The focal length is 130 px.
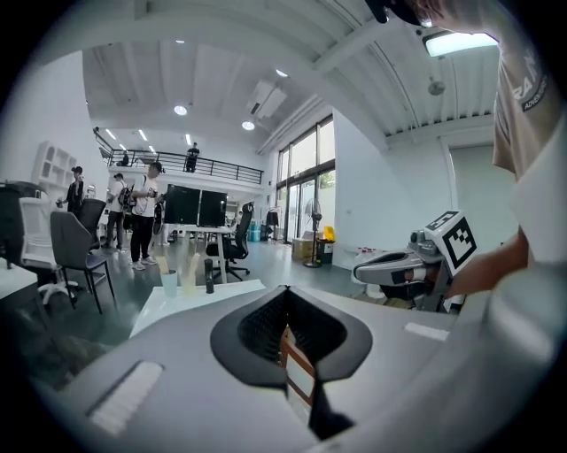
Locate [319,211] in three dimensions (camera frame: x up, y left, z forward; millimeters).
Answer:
(359, -1006, 3846)

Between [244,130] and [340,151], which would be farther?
[244,130]

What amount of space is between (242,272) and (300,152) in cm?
477.1

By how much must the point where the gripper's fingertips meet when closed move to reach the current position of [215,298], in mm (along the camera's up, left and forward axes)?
(-306, 341, 439)

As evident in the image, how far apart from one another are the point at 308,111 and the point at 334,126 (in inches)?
54.74

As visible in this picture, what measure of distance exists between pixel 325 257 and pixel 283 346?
104.08 inches

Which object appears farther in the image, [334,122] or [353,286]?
[334,122]

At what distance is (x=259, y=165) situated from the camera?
265.28 inches

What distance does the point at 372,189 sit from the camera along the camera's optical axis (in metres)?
2.337

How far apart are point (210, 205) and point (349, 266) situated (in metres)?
2.723

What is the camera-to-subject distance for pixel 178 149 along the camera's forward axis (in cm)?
493.7

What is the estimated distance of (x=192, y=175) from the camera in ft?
16.080

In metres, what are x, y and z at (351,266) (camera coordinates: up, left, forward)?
(-0.877, -1.350, 2.498)

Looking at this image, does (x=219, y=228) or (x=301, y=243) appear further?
(x=301, y=243)

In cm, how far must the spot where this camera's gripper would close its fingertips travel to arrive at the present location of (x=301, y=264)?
291.3

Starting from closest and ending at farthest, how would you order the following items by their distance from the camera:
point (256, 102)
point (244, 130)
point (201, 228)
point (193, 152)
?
point (201, 228) → point (256, 102) → point (193, 152) → point (244, 130)

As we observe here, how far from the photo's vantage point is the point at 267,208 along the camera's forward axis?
624.8cm

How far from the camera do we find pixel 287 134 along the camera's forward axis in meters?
4.977

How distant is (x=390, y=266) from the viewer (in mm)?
163

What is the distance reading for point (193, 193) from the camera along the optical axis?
145.8 centimetres

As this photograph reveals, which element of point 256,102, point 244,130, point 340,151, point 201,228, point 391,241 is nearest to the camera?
point 201,228

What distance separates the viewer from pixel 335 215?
3058mm

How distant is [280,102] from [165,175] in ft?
17.752

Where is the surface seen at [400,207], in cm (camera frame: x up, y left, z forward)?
(29.1, -200.9, 190.6)

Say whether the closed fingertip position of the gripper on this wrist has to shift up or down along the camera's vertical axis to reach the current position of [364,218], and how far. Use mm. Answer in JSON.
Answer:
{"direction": "up", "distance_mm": 174}

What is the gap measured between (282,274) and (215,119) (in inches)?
294.63

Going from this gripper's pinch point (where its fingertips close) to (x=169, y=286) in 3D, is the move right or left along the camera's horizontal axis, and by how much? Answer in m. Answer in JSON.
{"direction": "left", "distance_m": 0.528}
